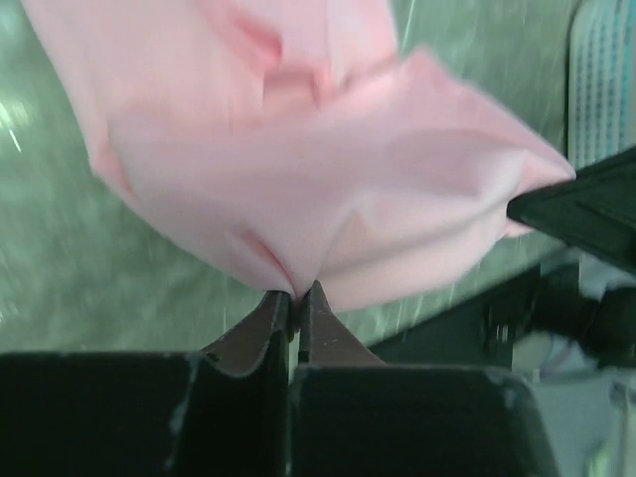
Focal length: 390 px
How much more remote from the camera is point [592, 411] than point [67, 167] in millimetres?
Roughly 451 mm
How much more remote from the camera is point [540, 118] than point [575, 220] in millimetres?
Roughly 223 mm
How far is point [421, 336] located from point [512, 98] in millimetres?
Roughly 266 mm
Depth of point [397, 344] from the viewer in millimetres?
Roughly 367 mm
